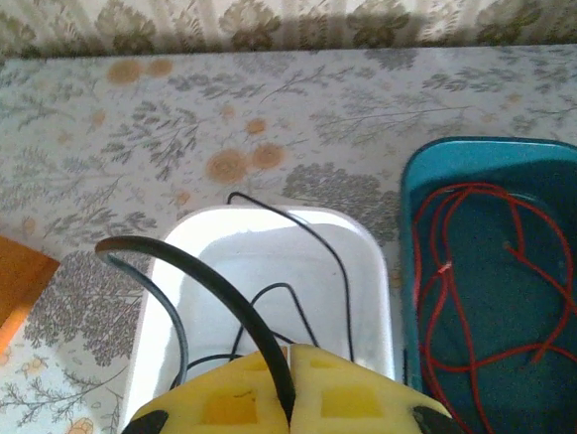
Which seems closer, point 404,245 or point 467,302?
point 404,245

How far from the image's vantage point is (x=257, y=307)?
0.315 metres

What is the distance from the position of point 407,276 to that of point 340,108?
0.213 metres

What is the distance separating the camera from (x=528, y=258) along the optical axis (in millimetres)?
325

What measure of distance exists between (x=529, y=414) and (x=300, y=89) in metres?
0.352

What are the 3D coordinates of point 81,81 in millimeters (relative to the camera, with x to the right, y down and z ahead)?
(-234, -153, 433)

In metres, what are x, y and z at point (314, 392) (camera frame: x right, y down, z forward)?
(0.005, 0.032, 0.069)

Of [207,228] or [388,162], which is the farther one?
[388,162]

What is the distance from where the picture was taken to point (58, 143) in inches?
15.61

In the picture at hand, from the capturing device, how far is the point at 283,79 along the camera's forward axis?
42.4cm

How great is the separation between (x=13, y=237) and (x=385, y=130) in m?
0.370

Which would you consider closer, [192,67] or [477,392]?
[477,392]

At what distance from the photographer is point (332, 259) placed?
0.315 m

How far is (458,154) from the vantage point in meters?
0.315

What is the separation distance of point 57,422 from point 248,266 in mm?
186

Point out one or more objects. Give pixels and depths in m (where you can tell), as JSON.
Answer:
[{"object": "black cable", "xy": [196, 274]}, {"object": "red cable", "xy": [478, 283]}, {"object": "white tub", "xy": [376, 283], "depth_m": 0.260}, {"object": "teal tub", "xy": [411, 199]}]

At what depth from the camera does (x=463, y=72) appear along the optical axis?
1.384 feet

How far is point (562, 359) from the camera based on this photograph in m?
0.291
